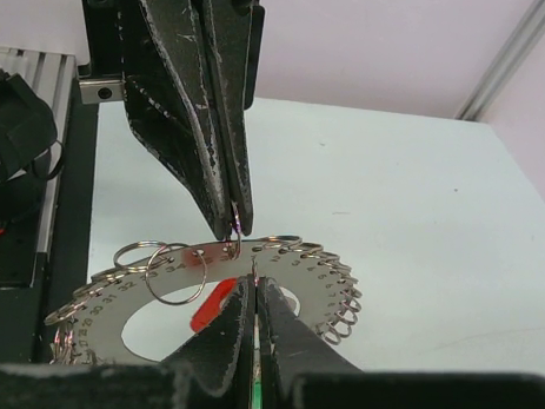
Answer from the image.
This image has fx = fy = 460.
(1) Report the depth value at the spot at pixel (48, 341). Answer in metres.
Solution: 0.417 metres
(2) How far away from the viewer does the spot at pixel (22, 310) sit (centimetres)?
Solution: 41.5 centimetres
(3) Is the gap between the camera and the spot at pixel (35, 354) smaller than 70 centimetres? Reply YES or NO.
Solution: YES
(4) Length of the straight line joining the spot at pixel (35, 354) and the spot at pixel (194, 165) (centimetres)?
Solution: 31.1 centimetres
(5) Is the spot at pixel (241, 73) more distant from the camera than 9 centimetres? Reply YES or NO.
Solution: YES
